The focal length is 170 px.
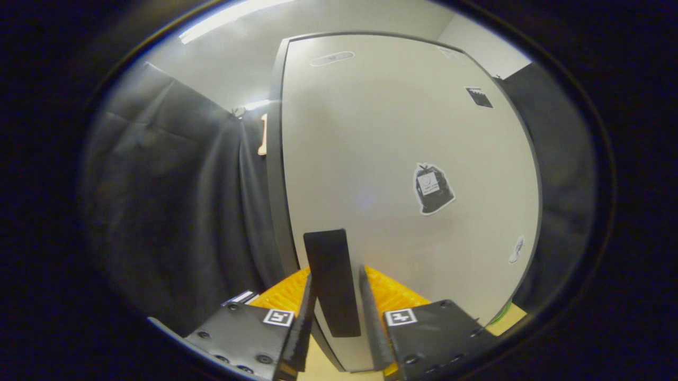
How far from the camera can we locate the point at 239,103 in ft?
2.75

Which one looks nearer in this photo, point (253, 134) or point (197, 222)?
point (197, 222)

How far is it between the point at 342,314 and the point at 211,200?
0.75m

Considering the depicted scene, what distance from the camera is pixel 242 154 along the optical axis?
765mm

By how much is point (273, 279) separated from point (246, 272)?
138 millimetres

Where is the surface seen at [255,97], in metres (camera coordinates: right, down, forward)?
(-0.571, -0.742, 0.838)

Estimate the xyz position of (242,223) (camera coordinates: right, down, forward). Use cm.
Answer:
(-47.2, 13.8, 70.9)

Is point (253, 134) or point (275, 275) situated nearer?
point (275, 275)

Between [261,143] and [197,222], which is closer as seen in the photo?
[197,222]

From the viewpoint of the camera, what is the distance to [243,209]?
0.72 m

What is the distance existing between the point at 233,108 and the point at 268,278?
1.14m

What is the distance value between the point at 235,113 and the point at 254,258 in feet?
3.20

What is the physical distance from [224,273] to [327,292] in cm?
74.3

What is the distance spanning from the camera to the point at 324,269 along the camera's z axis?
0.10 m

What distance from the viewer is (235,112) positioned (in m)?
0.81

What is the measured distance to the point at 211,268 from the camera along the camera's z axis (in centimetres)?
50.2

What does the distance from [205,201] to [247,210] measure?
0.694ft

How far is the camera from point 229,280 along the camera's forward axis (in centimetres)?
55.1

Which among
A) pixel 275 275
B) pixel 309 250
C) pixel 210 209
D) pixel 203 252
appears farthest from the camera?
pixel 275 275

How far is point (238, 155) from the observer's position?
2.539 ft

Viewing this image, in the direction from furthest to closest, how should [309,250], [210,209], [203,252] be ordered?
[210,209], [203,252], [309,250]

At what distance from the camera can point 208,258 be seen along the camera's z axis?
50.5 cm

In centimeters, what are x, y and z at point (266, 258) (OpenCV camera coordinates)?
(-34.7, 31.5, 68.0)
